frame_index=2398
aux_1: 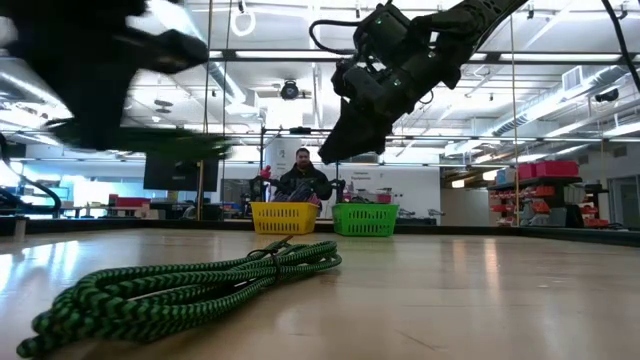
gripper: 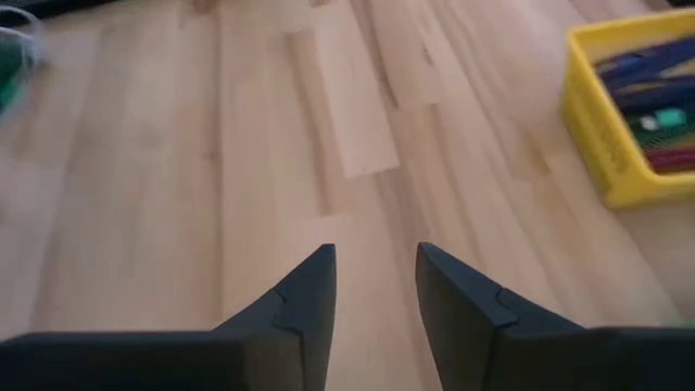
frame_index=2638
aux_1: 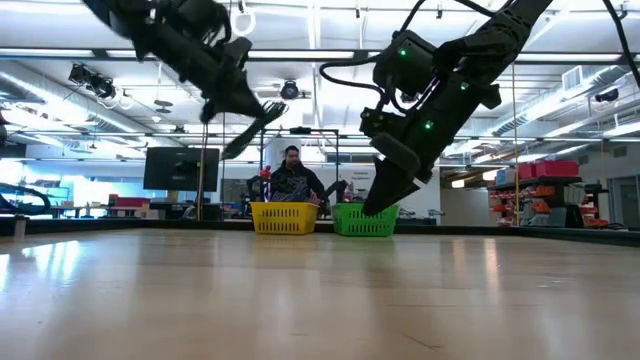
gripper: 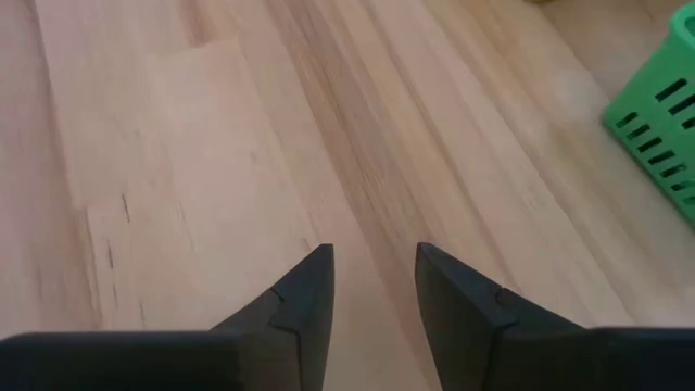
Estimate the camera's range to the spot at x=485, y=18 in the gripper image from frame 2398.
The camera is 31.2 centimeters from the spot at x=485, y=18 in the gripper image from frame 2398.
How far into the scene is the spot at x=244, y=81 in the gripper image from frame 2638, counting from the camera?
Around 17.5 centimeters.
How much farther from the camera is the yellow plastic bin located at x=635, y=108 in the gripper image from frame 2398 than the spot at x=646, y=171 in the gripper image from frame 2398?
My estimate is 4.4 centimeters.
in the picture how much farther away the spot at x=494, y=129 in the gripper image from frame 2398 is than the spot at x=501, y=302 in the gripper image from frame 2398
About 18.8 centimeters.
